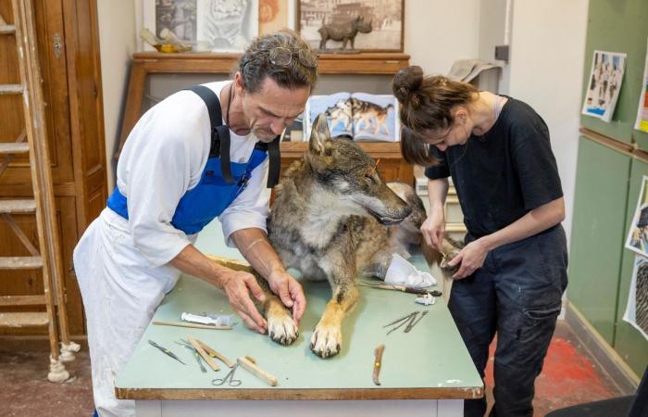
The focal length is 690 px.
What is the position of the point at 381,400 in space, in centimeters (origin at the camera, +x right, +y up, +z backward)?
(15, -48, -175)

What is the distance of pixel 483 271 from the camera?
2508 mm

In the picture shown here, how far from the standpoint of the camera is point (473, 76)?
14.3ft

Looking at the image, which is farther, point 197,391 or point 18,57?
point 18,57

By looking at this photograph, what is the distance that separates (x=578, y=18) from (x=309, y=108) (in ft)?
5.57

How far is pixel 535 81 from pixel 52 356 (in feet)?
10.4

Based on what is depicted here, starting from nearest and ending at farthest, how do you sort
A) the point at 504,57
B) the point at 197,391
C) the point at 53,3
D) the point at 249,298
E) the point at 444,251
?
the point at 197,391 < the point at 249,298 < the point at 444,251 < the point at 53,3 < the point at 504,57

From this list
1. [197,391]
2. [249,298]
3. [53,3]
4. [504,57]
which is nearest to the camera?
[197,391]

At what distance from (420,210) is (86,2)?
2.27 metres

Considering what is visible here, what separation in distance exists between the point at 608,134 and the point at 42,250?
3.05 meters

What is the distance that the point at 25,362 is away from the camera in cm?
395

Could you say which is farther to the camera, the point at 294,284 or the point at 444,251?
the point at 444,251

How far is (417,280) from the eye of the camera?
2.43 meters

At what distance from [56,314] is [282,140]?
1679 mm

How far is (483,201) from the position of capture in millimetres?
2410

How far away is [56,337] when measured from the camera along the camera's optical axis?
12.3 feet

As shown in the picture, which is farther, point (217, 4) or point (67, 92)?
point (217, 4)

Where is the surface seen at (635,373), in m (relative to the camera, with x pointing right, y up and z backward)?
(1.52, -0.81, -3.39)

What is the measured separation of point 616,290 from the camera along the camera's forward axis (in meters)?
3.59

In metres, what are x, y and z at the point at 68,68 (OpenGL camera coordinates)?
(-1.37, 0.75, -3.73)

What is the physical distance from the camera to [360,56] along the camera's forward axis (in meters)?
4.59

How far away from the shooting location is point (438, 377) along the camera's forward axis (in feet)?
5.81

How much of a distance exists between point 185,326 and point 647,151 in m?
2.30
